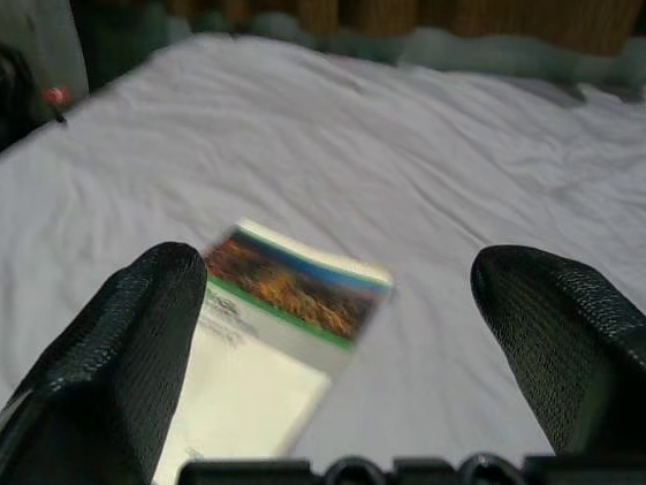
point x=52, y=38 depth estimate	75 centimetres
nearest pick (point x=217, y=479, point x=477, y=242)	Point x=217, y=479
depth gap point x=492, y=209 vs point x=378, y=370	21 centimetres
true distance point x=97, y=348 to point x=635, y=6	99 centimetres
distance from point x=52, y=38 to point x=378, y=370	74 centimetres
